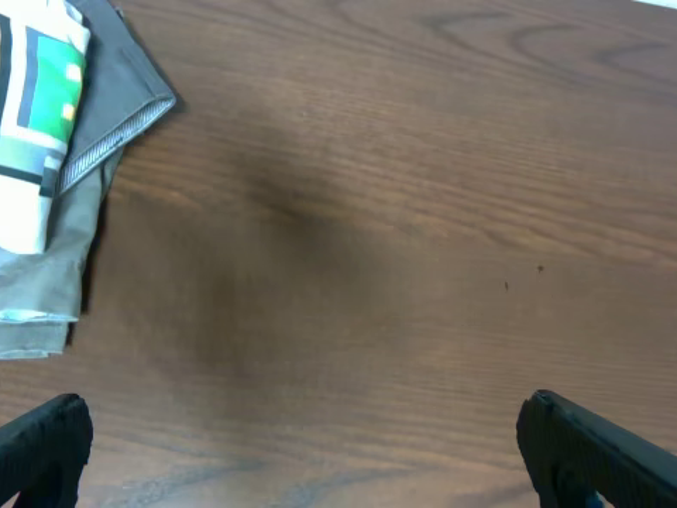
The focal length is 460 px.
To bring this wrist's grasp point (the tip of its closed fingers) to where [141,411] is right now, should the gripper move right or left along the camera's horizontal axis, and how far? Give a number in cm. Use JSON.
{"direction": "left", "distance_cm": 12.4}

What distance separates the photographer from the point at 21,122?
0.832ft

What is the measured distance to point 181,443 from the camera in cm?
29.5

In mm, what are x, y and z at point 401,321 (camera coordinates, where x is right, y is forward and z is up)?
(48, 361, -52)

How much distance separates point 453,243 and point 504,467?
17.5 cm

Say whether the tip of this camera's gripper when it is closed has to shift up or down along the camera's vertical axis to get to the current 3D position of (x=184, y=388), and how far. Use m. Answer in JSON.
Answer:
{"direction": "down", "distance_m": 0.059}

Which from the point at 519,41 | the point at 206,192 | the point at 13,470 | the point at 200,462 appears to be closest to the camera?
the point at 13,470

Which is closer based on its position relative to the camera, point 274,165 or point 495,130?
point 274,165

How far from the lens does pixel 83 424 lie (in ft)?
0.297

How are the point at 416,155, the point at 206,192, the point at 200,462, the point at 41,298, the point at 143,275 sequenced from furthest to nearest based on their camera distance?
the point at 416,155
the point at 206,192
the point at 143,275
the point at 200,462
the point at 41,298

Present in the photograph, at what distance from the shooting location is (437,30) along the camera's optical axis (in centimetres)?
48.7

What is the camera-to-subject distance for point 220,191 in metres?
0.366

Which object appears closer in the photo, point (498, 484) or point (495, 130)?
point (498, 484)

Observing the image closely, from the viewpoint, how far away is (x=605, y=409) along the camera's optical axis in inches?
14.70

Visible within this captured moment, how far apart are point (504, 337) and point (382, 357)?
0.104 m

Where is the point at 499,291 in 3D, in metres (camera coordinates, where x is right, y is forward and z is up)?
(0.133, 0.390, -0.031)

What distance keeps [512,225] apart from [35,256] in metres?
0.376

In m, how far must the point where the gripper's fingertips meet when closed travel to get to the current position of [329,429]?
0.241

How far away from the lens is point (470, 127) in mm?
448

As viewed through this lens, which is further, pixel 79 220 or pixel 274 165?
pixel 274 165

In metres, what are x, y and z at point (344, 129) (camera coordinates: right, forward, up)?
(0.005, 0.415, 0.113)

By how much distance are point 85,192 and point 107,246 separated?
0.138 ft

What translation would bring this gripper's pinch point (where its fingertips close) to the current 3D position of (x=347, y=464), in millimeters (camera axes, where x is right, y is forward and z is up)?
(13, 219, -111)

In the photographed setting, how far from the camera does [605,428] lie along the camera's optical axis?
0.076 meters

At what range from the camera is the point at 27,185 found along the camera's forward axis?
259 mm

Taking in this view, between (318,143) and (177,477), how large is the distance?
28.2 cm

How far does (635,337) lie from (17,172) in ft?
1.569
